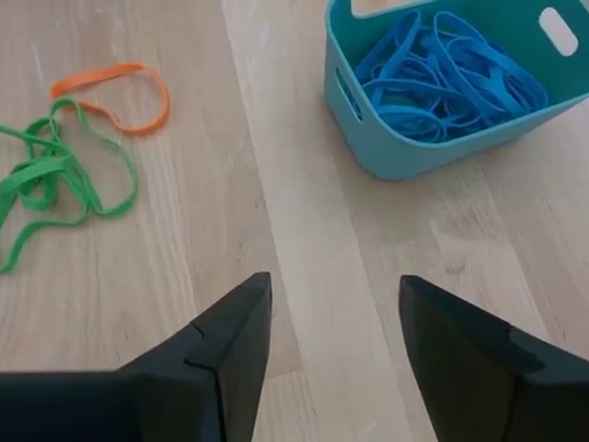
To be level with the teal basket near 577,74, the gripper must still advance 15.4 cm.
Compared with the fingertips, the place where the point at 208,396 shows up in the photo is lower.
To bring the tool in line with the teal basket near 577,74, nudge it right.
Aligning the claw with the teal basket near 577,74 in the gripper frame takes 15.4 cm right and 5.6 cm up.
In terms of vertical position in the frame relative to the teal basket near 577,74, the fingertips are further down.
